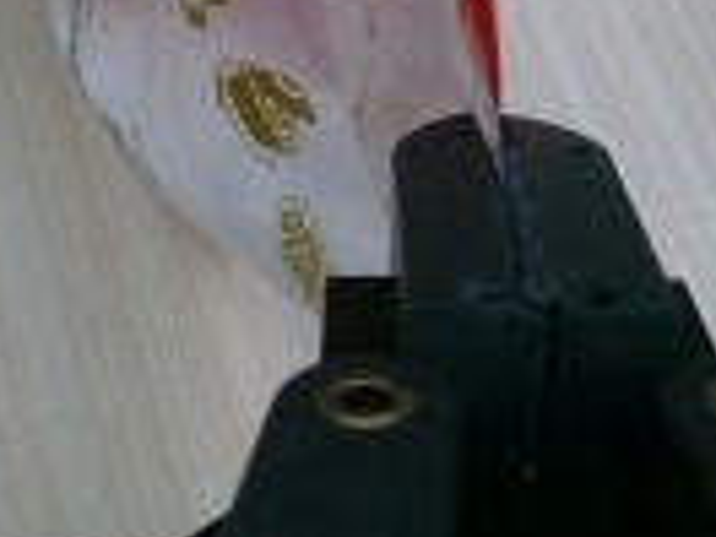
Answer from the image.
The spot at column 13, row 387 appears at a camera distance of 10.7 in.
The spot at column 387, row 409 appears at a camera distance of 3.0 in.
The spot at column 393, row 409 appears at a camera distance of 2.9 in.
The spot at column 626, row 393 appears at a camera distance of 3.2 in.
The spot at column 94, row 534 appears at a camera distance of 10.5 in.
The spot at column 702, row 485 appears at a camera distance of 2.7 in.
